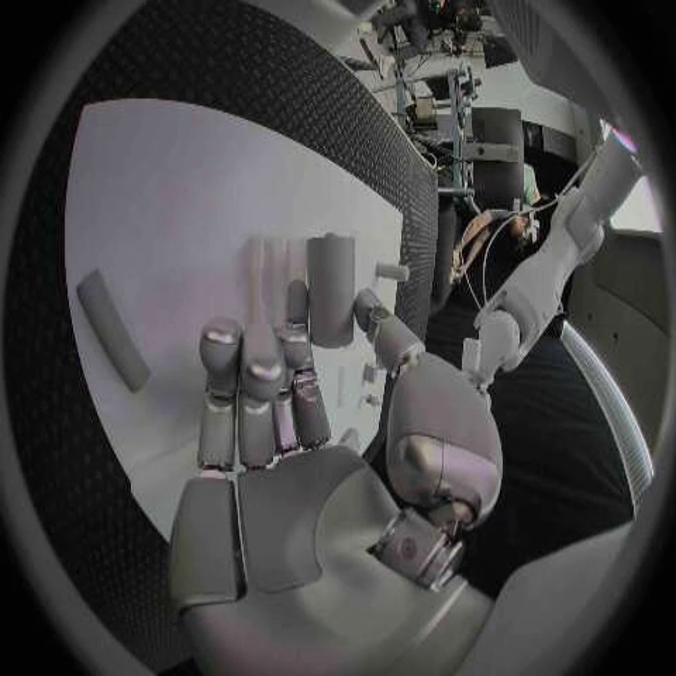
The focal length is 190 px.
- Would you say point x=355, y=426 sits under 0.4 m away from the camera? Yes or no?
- Yes.
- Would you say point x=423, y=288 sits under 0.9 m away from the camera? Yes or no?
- Yes.
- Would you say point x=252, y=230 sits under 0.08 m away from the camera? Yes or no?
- No.
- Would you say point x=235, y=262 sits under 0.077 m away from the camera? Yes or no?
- No.
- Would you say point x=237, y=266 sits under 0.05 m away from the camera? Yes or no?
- No.
